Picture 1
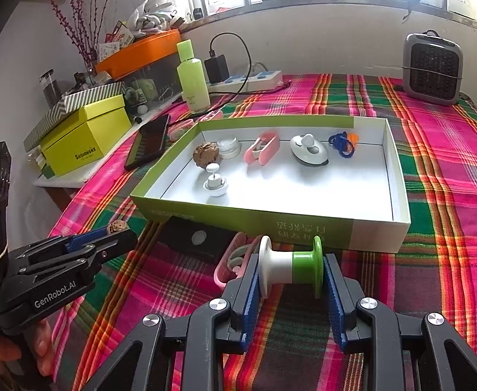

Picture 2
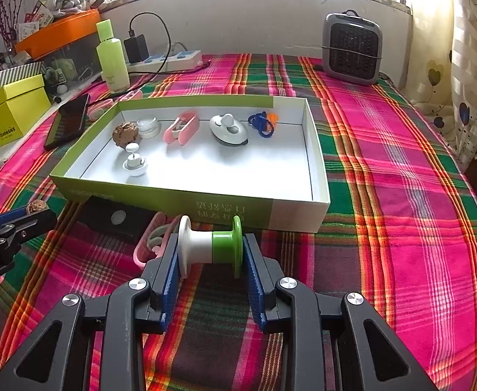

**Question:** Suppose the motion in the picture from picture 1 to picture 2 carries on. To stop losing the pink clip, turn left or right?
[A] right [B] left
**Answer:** B

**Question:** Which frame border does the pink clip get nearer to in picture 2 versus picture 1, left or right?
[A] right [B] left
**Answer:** B

